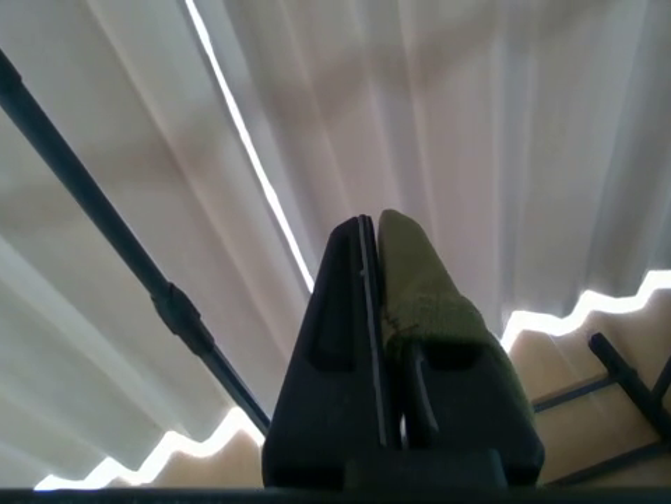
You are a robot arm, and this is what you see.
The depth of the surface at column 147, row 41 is 21.3 inches.
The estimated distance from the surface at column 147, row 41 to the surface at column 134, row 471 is 43.1 inches.
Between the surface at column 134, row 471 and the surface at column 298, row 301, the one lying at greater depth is the surface at column 134, row 471.
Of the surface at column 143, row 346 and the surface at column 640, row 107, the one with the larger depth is the surface at column 143, row 346.
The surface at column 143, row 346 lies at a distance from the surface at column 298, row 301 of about 12.8 inches.
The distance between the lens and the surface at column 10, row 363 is 33.9 inches.
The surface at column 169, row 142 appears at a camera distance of 25.6 inches.
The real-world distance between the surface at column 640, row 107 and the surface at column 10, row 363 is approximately 47.6 inches.
